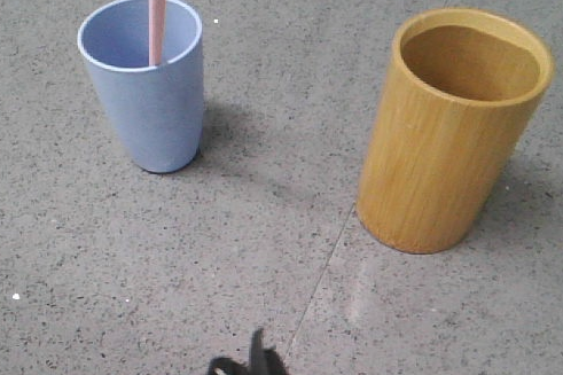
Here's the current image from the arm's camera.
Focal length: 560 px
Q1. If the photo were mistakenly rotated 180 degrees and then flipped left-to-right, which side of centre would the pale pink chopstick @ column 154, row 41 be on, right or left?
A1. left

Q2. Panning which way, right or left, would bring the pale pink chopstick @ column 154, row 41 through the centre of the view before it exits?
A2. left

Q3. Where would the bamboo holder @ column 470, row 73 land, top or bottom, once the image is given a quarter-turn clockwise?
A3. bottom

